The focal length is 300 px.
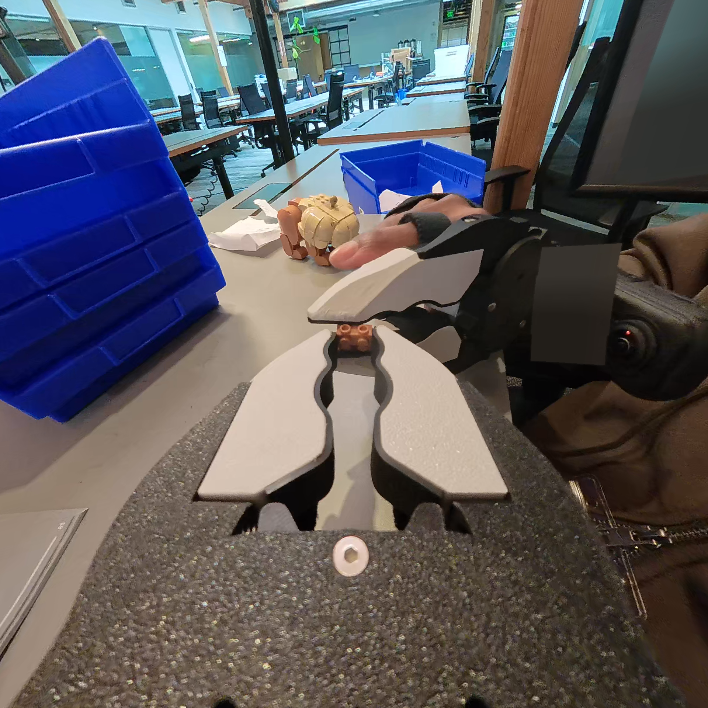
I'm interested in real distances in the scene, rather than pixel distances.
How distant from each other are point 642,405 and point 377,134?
168.9 cm

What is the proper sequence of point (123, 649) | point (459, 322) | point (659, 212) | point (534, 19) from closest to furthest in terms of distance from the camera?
point (123, 649) < point (459, 322) < point (659, 212) < point (534, 19)

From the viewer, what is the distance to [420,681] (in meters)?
0.038

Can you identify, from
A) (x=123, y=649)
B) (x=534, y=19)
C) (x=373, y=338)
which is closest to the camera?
(x=123, y=649)

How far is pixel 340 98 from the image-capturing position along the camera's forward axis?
3.720 m

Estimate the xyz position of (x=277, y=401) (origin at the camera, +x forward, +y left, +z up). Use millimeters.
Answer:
(87, 22, -14)

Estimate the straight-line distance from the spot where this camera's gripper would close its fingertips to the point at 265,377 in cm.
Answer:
5.8

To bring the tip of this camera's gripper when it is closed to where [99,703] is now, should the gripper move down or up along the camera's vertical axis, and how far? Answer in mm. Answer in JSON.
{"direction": "down", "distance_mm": 52}

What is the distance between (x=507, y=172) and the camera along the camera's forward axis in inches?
49.84

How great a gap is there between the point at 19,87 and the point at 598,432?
2.007 feet

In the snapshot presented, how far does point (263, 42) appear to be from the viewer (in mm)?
1105

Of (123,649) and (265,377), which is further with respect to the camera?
(265,377)

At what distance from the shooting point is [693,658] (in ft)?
0.421

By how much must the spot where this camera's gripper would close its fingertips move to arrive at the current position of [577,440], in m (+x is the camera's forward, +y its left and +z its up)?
(0.111, -0.192, -0.084)

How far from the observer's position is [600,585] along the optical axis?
0.163 feet

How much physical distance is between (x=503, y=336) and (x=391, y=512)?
5.12 inches

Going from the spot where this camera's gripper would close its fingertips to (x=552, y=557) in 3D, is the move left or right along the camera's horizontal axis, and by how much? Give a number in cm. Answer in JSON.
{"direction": "right", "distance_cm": 3.6}

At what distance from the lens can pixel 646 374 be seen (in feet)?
0.434

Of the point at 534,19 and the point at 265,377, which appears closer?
the point at 265,377

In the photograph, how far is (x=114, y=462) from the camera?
0.222 meters

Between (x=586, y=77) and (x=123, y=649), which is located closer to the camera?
(x=123, y=649)

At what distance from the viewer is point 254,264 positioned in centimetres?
44.2

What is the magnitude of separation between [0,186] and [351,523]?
29.3cm

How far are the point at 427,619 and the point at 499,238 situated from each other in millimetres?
158

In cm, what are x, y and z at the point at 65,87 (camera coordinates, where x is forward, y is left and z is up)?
(25.8, 25.1, 23.1)

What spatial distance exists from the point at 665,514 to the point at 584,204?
1427mm

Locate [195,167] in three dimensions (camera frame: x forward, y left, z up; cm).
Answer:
(253.5, 135.1, 159.1)
